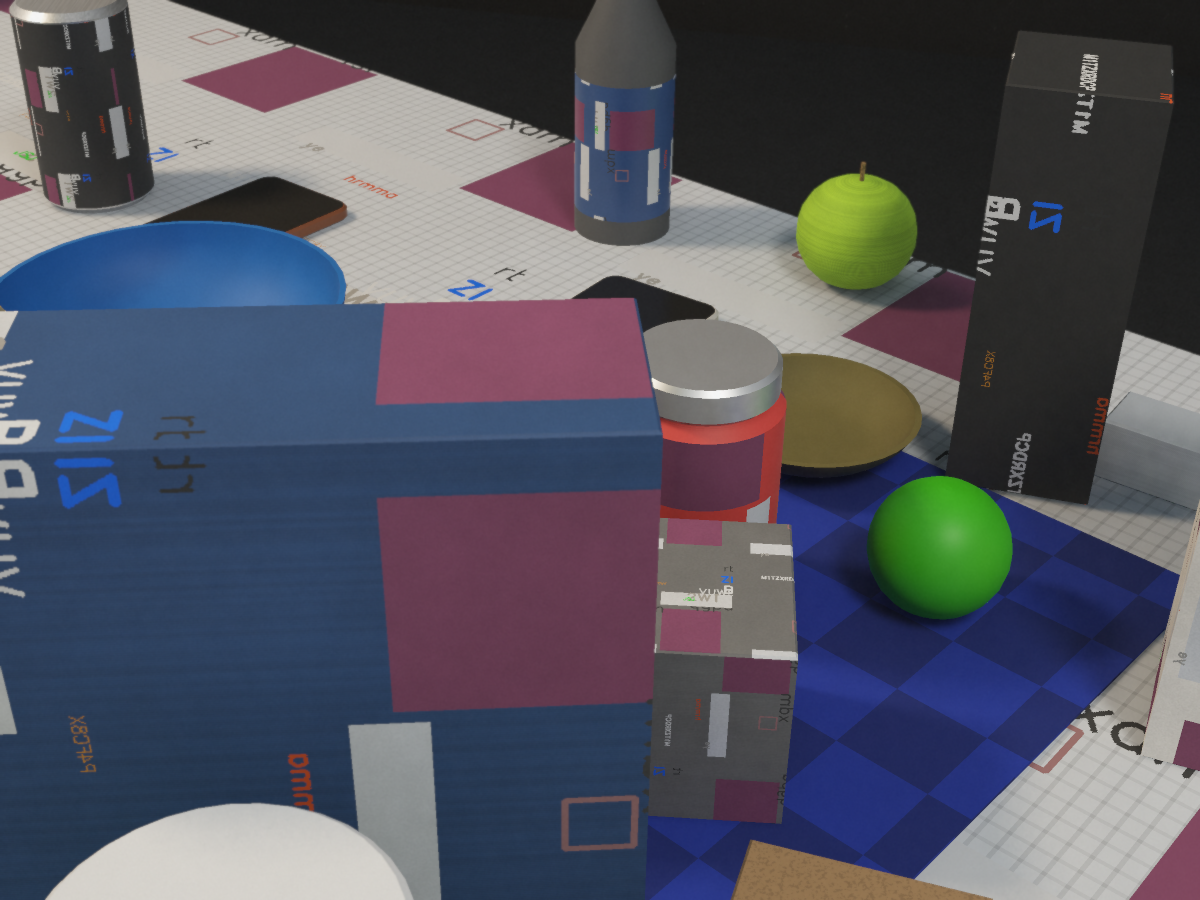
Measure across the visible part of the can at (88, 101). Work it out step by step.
Physical size ≈ 6.5 cm
Endpoints: (28, 111), (141, 94)
Size in the image = √((141 - 28)² + (111 - 94)²) = 114 px
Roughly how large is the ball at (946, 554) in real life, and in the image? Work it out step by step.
Physical size ≈ 5.5 cm
Endpoints: (888, 496), (990, 598)
Size in the image = √((990 - 888)² + (598 - 496)²) = 144 px
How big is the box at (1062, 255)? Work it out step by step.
Physical size ≈ 19.8 cm
Endpoints: (1023, 493), (1098, 38)
Size in the image = √((1098 - 1023)² + (493 - 38)²) = 461 px
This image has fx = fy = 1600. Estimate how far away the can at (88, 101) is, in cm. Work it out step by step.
Depth = focal length · physical size / size in the image = 1600 · 6.5 / 114 = 91.2 cm
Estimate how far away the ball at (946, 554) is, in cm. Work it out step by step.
Depth = focal length · physical size / size in the image = 1600 · 5.5 / 144 = 61.1 cm
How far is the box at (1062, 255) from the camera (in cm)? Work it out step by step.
Depth = focal length · physical size / size in the image = 1600 · 19.8 / 461 = 68.7 cm
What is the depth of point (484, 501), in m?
0.352
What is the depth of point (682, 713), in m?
0.522
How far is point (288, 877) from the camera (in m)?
0.329
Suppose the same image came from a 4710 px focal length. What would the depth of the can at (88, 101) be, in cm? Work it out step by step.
Depth = focal length · physical size / size in the image = 4710 · 6.5 / 114 = 268.6 cm
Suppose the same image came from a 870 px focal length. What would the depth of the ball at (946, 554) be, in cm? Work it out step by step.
Depth = focal length · physical size / size in the image = 870 · 5.5 / 144 = 33.2 cm
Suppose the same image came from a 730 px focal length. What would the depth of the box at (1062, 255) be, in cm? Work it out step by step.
Depth = focal length · physical size / size in the image = 730 · 19.8 / 461 = 31.4 cm
